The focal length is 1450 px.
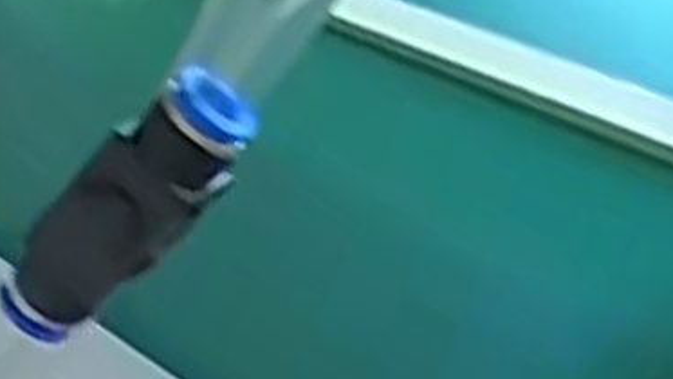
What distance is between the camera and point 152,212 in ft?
0.69

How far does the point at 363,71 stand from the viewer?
3.132 ft

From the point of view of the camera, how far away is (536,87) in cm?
87.2

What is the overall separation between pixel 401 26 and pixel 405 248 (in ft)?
0.48

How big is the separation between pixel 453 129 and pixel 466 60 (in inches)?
1.72

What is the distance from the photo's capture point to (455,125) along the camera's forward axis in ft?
2.99

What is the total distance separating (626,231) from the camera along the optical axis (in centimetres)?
82.6

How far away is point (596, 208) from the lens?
843mm

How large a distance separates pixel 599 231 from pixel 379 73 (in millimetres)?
191

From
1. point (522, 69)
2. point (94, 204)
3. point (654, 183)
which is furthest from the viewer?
point (522, 69)

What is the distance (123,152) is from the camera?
20.9 cm

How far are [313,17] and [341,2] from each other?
23 mm

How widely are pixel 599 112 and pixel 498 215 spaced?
0.10 metres

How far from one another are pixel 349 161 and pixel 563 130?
162 mm

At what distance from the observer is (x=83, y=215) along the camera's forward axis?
213mm

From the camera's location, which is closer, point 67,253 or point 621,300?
point 67,253

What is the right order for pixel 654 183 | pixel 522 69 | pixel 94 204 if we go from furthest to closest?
pixel 522 69 > pixel 654 183 > pixel 94 204

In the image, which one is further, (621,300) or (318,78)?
(318,78)

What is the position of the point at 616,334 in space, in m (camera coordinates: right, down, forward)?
(0.166, 0.086, 0.849)

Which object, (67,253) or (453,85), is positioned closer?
(67,253)

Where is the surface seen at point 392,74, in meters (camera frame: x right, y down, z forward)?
(0.036, -0.074, 0.942)

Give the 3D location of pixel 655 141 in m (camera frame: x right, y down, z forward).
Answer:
(0.178, -0.027, 0.801)

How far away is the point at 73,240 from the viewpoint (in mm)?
214
